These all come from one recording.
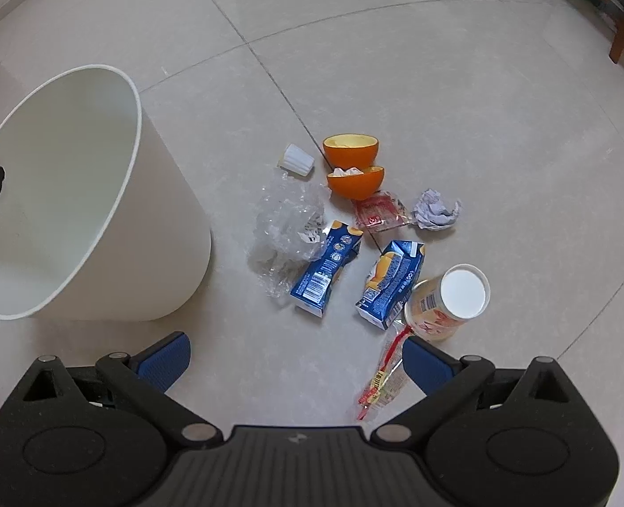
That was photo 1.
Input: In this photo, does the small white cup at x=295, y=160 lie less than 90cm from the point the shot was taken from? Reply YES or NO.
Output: YES
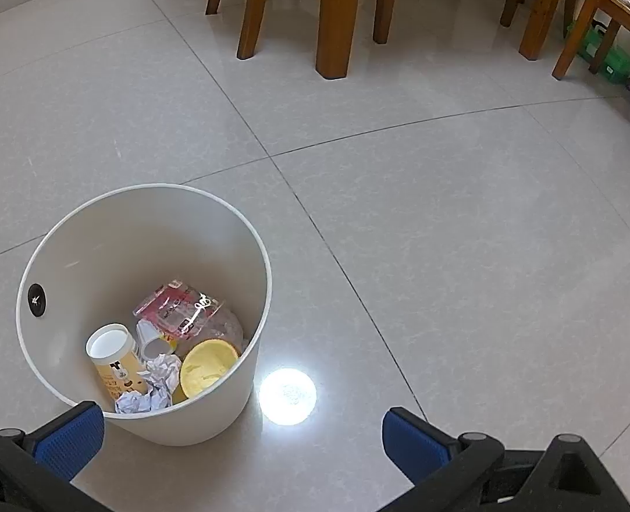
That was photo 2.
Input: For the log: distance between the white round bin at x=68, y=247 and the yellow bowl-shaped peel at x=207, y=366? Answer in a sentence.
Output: It comes to 21.0cm.
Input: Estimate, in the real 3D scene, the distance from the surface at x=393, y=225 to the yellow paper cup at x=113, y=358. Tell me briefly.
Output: Straight line: 52.9cm.
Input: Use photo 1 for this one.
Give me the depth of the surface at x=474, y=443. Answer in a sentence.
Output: It's about 5.0cm away.
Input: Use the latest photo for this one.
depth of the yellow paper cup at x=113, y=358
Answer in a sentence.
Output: I'd say 44.9cm.
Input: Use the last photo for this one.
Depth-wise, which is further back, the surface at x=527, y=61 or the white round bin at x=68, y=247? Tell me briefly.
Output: The surface at x=527, y=61.
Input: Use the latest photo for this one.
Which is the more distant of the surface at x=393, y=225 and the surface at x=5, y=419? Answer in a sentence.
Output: I think the surface at x=393, y=225.
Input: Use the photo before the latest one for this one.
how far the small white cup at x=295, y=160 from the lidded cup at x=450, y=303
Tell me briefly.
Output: Straight line: 28.6cm.
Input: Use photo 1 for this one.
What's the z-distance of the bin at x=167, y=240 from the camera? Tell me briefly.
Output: Around 28.4cm.
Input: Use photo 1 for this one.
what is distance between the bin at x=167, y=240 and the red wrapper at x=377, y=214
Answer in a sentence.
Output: It comes to 26.6cm.
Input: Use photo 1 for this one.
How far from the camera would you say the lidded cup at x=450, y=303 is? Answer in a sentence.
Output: I'd estimate 30.3cm.
